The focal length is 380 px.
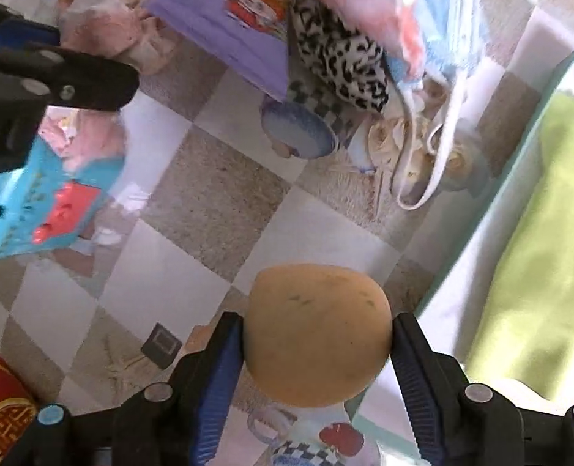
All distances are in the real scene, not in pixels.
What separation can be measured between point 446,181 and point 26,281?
0.922 feet

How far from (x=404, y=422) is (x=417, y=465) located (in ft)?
0.115

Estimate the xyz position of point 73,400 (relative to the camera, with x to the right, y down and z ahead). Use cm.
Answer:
(-15.3, 11.9, 21.7)

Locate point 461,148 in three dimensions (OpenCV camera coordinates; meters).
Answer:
(0.092, -0.045, 0.181)

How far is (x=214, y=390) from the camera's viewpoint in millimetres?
83

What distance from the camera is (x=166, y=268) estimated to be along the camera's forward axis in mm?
206

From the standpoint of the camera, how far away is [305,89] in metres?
0.191

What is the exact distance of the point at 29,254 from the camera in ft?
0.723

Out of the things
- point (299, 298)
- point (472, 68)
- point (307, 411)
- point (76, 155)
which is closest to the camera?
point (299, 298)

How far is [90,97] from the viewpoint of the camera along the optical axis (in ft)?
0.338

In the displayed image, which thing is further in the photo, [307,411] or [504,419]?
[307,411]

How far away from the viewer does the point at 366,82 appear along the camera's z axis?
0.156m

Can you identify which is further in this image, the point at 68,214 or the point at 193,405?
the point at 68,214

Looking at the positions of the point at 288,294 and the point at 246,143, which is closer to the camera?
the point at 288,294

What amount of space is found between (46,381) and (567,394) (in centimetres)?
35.5

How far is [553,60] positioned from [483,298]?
0.500 feet

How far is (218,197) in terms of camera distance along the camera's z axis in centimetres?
20.0

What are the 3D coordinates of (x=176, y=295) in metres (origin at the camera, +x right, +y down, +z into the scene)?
(-0.063, 0.035, 0.205)

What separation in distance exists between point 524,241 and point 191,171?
17.7 centimetres

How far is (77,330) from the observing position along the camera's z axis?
21.6cm

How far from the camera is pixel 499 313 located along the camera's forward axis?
15.8 centimetres

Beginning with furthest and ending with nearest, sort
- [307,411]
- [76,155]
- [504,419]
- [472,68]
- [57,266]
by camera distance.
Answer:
[57,266]
[307,411]
[472,68]
[76,155]
[504,419]

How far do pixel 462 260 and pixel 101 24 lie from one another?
193 mm
